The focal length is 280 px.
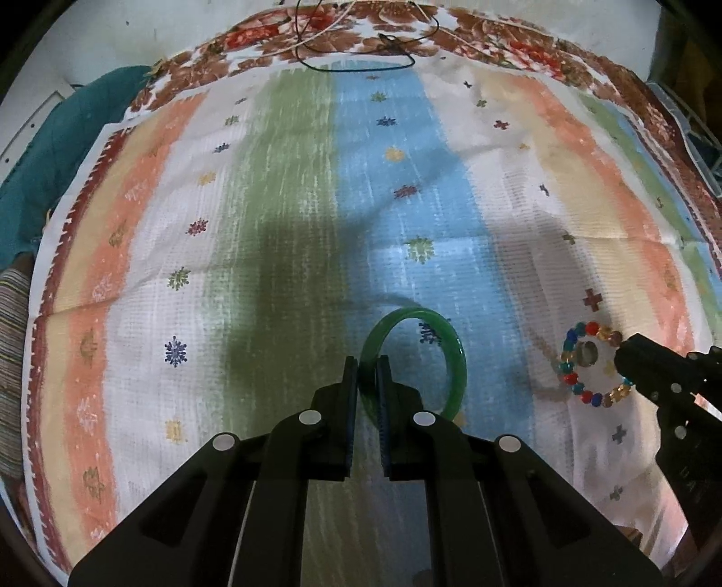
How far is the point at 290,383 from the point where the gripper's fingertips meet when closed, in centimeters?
5.9

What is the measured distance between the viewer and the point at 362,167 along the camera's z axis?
0.230 metres

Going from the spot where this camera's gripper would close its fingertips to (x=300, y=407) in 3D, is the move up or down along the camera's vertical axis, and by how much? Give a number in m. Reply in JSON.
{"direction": "down", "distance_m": 0.031}

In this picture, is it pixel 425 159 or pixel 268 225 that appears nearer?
pixel 268 225

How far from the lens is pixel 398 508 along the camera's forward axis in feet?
0.423

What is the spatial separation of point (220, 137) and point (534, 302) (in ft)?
1.210

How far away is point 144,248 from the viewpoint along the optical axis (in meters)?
0.204

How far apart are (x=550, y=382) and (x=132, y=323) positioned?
12.87 inches

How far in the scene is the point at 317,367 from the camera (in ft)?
0.545

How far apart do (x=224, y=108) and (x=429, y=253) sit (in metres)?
0.363

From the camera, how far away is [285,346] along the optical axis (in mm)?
171

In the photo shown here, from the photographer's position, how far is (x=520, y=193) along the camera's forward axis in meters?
0.212

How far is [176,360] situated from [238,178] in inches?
6.87

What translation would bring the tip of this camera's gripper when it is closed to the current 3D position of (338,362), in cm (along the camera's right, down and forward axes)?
(-1.7, 0.5, 3.7)

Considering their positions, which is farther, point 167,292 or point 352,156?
point 352,156

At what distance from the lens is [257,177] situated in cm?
23.0

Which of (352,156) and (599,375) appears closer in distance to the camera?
(599,375)

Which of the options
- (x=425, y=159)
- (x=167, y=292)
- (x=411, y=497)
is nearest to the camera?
(x=411, y=497)

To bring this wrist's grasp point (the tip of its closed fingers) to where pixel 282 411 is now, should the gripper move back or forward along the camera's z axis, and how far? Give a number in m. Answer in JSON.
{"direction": "forward", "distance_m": 0.023}

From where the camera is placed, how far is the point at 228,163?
0.241 meters

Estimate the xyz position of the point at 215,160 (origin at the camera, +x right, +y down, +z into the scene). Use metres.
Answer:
(-0.165, -0.151, 0.245)

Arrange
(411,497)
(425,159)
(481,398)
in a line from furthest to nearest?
(425,159), (481,398), (411,497)

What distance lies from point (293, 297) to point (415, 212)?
112mm

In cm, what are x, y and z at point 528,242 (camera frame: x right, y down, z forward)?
(13.1, -4.4, 19.3)

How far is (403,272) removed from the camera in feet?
0.621

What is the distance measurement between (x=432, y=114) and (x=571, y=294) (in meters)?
0.245

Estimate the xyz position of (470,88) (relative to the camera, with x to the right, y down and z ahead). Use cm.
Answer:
(15.2, -30.3, 29.6)
